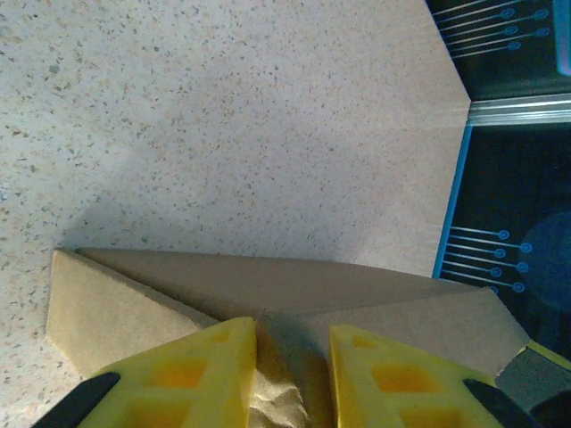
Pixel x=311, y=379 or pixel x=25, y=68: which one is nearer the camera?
pixel x=311, y=379
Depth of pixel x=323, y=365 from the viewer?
~3.8 inches
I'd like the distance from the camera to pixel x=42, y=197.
~7.3 inches
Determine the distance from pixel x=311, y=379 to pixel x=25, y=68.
~7.9 inches
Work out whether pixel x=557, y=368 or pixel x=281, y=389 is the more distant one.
pixel x=557, y=368
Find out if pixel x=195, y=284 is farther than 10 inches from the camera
no
